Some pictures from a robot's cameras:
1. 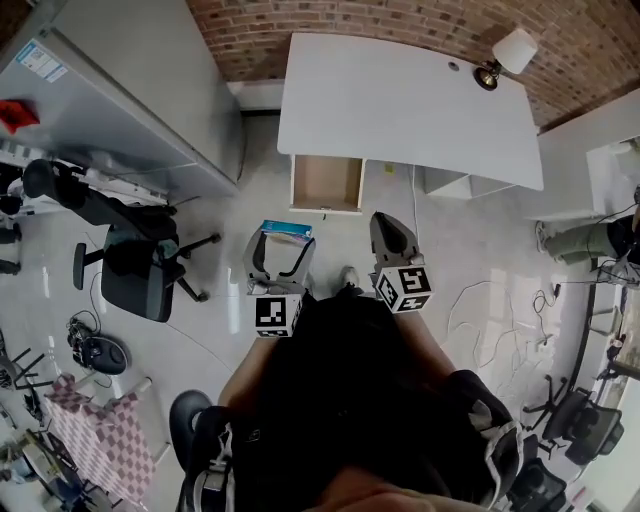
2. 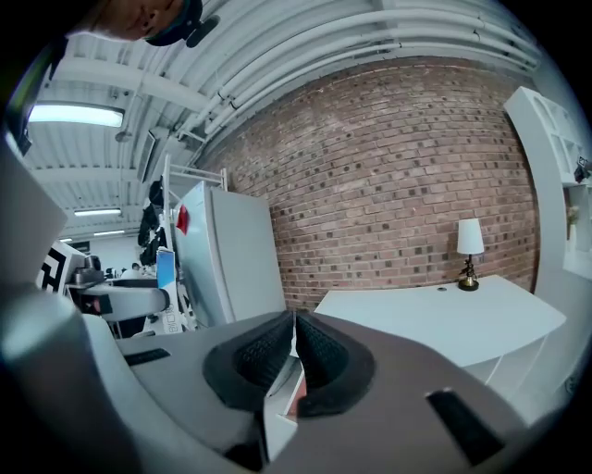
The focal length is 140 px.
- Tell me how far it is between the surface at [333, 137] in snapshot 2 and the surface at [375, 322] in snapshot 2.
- In the real scene, the surface at [333, 137] in snapshot 2 and the surface at [375, 322] in snapshot 2 are separated by 44.6 in, point to point.
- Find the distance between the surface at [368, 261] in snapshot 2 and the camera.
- The distance between the lens and the surface at [368, 261] in snapshot 2 is 32.6 in.
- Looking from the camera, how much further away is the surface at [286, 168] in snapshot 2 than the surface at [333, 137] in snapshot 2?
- Behind the surface at [333, 137] in snapshot 2, at a greater camera distance, sits the surface at [286, 168] in snapshot 2, by 7.8 in.
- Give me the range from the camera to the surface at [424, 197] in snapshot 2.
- In camera coordinates, the surface at [424, 197] in snapshot 2 has a depth of 24.8 in.
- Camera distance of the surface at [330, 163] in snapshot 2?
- The surface at [330, 163] in snapshot 2 appears at a camera distance of 34.2 in.
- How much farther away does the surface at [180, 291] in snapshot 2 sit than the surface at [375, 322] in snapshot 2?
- The depth of the surface at [180, 291] in snapshot 2 minus the depth of the surface at [375, 322] in snapshot 2 comes out to 11.2 in.
